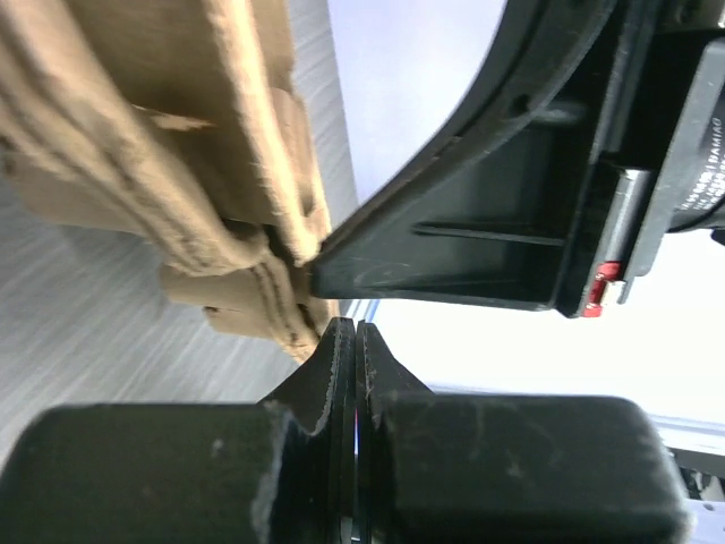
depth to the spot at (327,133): 405 mm
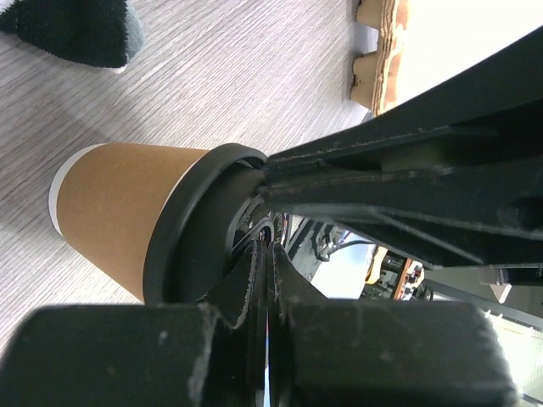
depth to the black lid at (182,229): 113 mm
